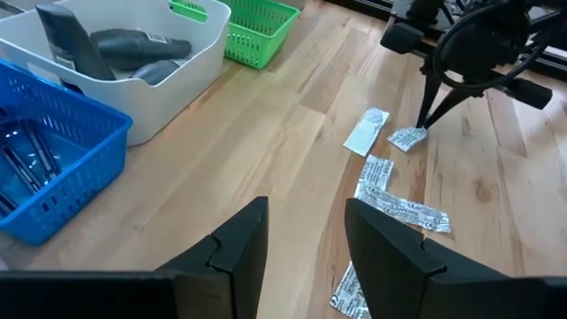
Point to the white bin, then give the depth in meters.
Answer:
(169,83), 0.282 meters

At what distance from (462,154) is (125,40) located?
0.42 m

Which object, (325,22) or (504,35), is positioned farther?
(325,22)

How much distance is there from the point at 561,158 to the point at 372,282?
0.48m

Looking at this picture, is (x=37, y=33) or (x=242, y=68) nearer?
(x=37, y=33)

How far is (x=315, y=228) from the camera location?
267 mm

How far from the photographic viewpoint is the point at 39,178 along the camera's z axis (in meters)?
0.24

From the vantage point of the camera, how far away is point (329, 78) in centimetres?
43.9

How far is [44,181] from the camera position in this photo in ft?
0.80

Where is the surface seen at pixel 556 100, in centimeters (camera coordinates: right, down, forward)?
(47.7, -10.2, 52.1)

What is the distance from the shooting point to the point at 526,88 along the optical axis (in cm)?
33.4

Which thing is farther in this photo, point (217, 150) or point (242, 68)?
point (242, 68)

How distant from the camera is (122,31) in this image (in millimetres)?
339

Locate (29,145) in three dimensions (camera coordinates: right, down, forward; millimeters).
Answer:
(-228, -13, 264)

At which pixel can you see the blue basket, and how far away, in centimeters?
(48, 161), 25.4 centimeters

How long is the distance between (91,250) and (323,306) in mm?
179

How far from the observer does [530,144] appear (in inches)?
16.41

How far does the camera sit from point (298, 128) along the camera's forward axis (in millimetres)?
352

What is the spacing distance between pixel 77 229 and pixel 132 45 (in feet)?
0.70
